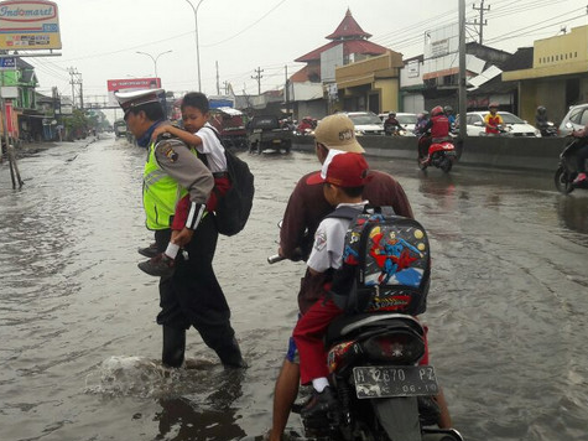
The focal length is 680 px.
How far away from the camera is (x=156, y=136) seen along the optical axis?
3.81m

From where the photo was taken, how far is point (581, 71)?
29885 mm

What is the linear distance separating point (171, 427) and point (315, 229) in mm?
1315

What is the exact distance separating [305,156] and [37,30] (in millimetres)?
19320

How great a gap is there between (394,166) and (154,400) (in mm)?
17016

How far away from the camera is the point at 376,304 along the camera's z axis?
2.69 metres

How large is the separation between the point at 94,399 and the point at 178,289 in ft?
2.73

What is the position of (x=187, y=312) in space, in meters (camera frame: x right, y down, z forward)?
(-0.62, 0.53, 3.94)

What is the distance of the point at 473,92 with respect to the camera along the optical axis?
3723 centimetres

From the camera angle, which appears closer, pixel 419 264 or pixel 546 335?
pixel 419 264

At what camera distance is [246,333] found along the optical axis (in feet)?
16.6

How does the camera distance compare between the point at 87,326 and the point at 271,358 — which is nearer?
the point at 271,358

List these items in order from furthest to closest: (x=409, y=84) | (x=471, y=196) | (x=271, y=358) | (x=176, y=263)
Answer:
(x=409, y=84)
(x=471, y=196)
(x=271, y=358)
(x=176, y=263)

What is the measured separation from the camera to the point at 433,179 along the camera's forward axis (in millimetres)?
15867

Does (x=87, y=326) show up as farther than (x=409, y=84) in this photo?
No

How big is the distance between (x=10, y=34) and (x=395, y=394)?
130 feet

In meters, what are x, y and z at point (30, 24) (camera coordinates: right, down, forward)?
(-14.67, -10.92, 37.56)

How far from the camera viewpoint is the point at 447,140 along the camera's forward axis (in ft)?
54.7

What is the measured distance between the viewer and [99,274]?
719 cm

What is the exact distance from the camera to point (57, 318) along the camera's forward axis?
18.4 ft

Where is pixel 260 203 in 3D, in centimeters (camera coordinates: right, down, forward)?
(-61, -31, 1246)

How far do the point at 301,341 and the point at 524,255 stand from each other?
4841 millimetres

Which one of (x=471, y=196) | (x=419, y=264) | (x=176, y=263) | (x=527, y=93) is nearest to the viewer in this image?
(x=419, y=264)
